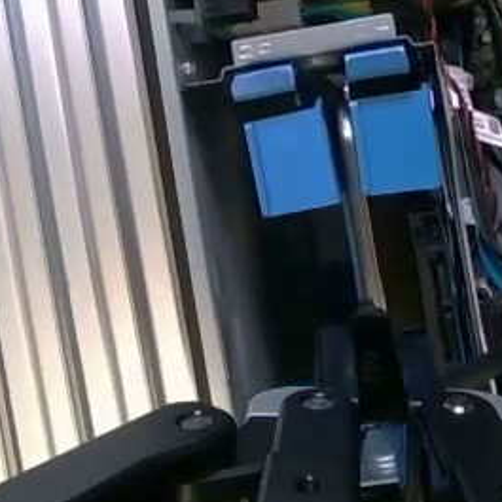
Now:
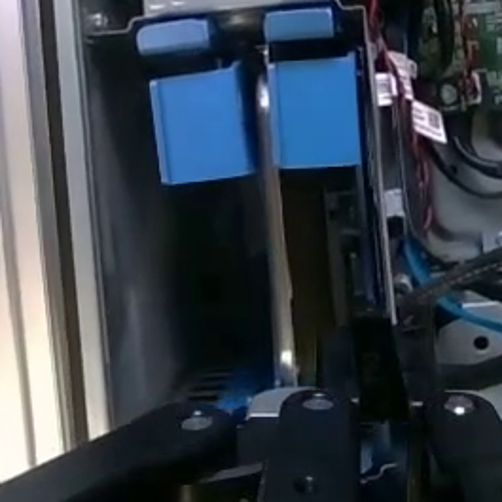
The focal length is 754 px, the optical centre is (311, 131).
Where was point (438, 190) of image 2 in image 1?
[499, 190]
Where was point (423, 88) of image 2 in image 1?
[479, 96]
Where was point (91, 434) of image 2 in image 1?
hidden
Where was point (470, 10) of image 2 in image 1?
out of view
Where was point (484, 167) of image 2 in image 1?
out of view
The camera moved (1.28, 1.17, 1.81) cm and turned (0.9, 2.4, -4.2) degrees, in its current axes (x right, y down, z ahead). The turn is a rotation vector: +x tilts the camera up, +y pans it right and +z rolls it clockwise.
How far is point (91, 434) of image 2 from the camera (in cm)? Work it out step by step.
Same point in image 1: hidden, so can't triangulate
Estimated depth ≈ 16.9 cm
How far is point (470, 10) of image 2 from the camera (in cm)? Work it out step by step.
Same point in image 1: out of view, so can't triangulate
Estimated depth ≈ 31.3 cm
